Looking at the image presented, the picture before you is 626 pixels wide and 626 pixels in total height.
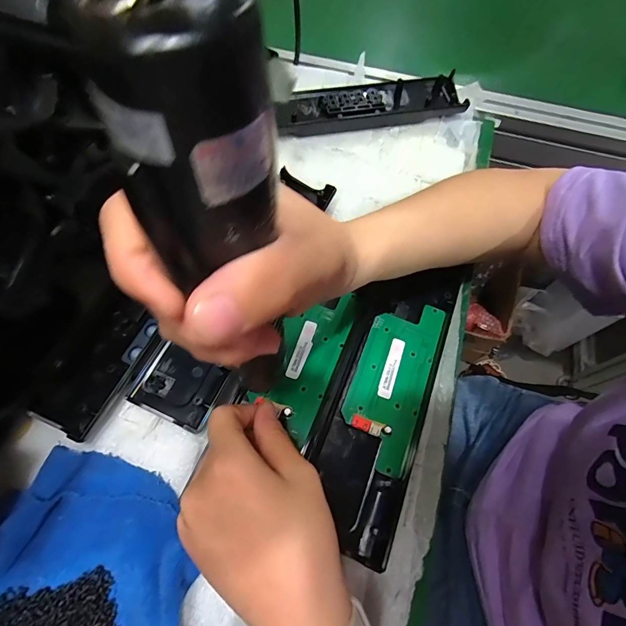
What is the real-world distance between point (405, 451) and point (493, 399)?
250mm

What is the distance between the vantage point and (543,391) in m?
0.465

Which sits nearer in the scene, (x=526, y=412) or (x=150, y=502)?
(x=150, y=502)

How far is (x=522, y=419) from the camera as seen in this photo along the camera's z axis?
43.2cm

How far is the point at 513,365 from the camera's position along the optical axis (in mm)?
1140

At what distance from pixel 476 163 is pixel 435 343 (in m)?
0.228

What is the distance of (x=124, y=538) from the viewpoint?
23.7 centimetres

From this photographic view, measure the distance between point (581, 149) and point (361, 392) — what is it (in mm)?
423

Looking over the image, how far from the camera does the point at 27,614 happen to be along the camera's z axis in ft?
0.733

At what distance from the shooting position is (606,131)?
42.0 cm

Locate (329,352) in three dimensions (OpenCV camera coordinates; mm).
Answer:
(14, 31, 293)

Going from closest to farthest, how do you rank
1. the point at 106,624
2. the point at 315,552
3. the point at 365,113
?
the point at 315,552
the point at 106,624
the point at 365,113

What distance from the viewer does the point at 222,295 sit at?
10.7 cm

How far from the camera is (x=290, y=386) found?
0.282m

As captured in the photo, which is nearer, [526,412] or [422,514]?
[422,514]

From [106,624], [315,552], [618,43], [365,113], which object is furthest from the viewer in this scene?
[618,43]

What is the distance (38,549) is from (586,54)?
0.968 metres

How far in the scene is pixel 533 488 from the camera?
1.114 feet

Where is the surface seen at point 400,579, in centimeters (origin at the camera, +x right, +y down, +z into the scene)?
(5.7, 17.3, 23.9)

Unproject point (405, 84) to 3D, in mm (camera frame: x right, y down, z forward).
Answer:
(111, -271, 432)

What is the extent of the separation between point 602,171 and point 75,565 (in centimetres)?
44.4

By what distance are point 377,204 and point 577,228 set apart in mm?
177
